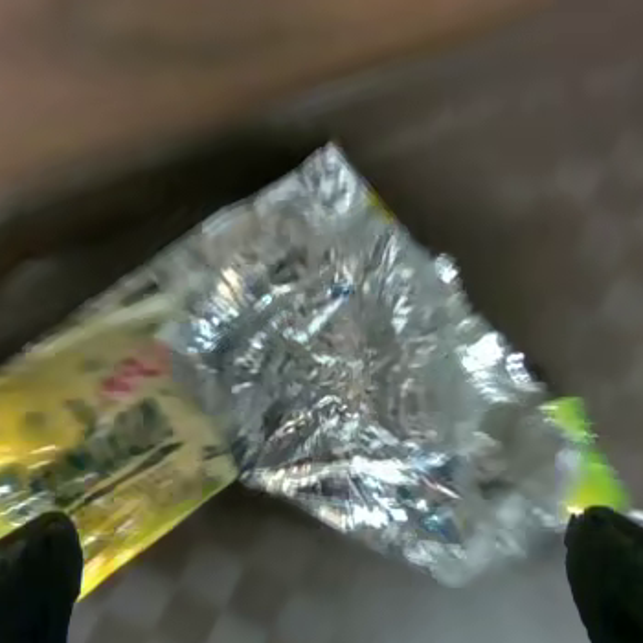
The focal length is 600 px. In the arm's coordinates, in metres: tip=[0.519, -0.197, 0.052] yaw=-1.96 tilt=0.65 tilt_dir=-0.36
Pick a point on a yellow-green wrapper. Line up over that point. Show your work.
Yellow-green wrapper: pixel (45, 451)
Where the gripper would land: (323, 511)
Offset right in the image: about -0.059 m
Offset up in the image: about 0.014 m
Image right, in the arm's axes = (cos(yaw), sin(yaw)) = (cos(-1.96), sin(-1.96)) = (-0.379, -0.925)
Image up, in the arm's axes = (-sin(yaw), cos(yaw)) = (0.925, -0.379)
Move = offset right * image right + offset up * image up = -0.059 * (-0.379, -0.925) + 0.014 * (0.925, -0.379) = (0.035, 0.049) m
New position = tip + move = (0.519, -0.197) + (0.035, 0.049) = (0.554, -0.148) m
Distance to move = sqrt(0.035^2 + 0.049^2) = 0.060 m
Already lined up (within 0.02 m)? 0.060 >= 0.02, so no
